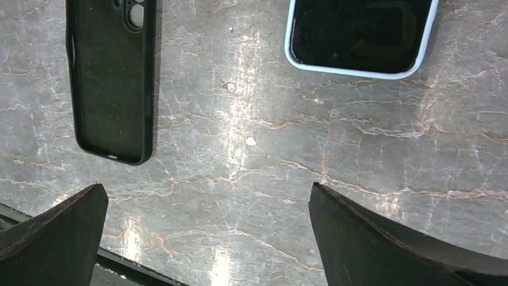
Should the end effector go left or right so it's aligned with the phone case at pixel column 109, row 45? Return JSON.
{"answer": "left"}

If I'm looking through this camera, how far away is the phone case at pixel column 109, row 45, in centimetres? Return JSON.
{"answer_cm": 28.0}

